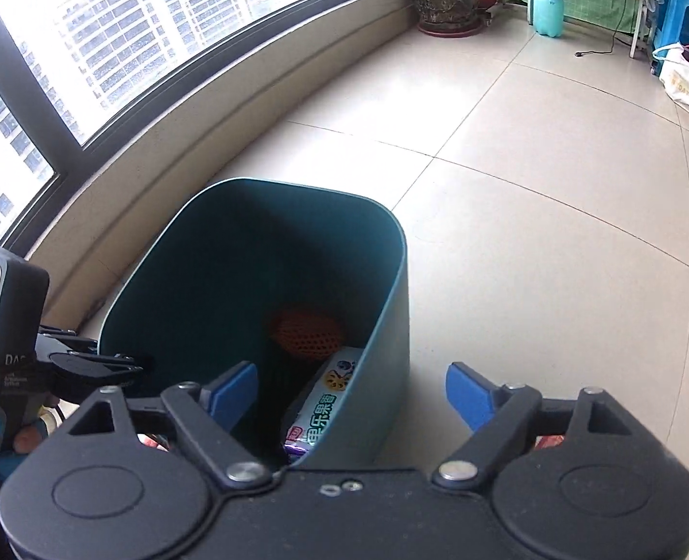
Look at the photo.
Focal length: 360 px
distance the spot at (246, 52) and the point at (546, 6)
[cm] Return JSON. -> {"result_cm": 110.0}
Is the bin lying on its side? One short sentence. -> No, the bin is standing upright.
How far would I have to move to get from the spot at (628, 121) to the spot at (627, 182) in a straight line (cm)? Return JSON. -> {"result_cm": 29.0}
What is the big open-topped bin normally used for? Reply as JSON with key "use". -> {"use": "holding trash"}
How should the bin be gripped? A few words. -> Pinch it by the rim.
